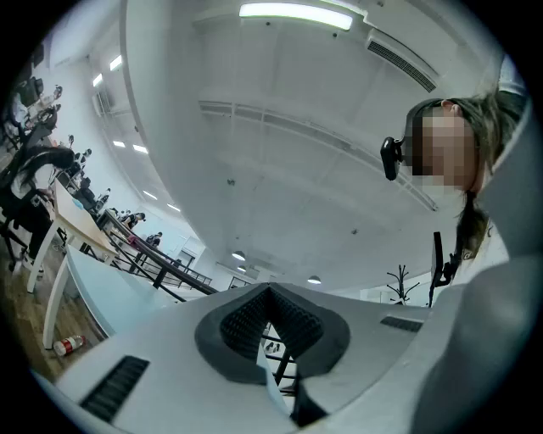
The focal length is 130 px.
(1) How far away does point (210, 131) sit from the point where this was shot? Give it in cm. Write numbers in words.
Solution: two hundred forty-six centimetres
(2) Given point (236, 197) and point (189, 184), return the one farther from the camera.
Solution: point (236, 197)
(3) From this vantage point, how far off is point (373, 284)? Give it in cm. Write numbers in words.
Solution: three hundred seventy-two centimetres
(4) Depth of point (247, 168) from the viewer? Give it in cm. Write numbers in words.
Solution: two hundred ninety-nine centimetres
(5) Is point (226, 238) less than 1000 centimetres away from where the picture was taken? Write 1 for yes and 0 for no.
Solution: 1
